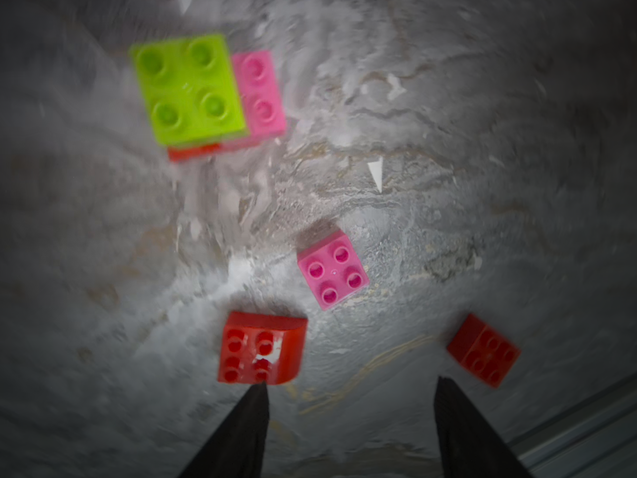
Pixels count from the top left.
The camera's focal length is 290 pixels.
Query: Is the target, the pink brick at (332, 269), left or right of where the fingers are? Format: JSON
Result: {"answer": "left"}
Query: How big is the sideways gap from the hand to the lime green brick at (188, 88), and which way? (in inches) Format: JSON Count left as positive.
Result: {"left_in": 2.3}
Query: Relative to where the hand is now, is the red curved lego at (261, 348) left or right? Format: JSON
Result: {"answer": "left"}
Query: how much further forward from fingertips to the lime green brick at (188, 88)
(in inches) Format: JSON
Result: {"answer_in": 2.1}
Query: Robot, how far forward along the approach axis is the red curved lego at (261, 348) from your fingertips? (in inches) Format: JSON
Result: {"answer_in": 2.1}
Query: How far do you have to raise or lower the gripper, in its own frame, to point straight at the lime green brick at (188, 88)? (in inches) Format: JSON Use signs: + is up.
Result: {"up_in": 3.2}
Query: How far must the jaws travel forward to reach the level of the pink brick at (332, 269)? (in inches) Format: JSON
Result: {"answer_in": 2.9}
